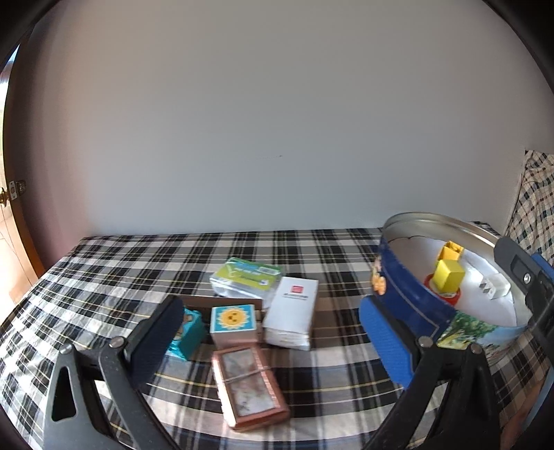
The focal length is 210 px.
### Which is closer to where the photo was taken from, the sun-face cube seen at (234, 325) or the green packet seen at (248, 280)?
sun-face cube

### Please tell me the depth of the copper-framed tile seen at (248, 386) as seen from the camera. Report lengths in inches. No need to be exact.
5

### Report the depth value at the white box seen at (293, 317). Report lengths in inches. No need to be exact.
7

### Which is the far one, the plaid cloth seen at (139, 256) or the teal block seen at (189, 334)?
plaid cloth

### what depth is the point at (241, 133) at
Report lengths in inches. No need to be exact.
13

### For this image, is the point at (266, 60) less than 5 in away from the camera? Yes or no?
no

